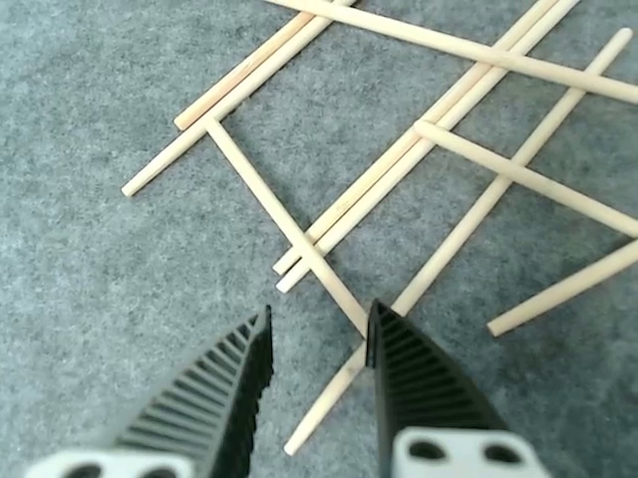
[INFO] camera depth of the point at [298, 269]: 164 mm
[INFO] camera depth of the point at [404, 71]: 179 mm
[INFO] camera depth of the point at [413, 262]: 163 mm
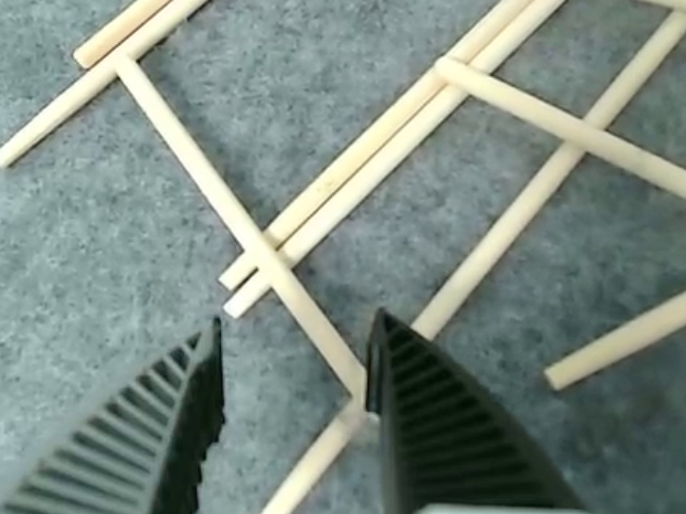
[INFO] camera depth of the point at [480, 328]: 162 mm
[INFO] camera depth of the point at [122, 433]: 98 mm
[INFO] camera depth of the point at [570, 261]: 164 mm
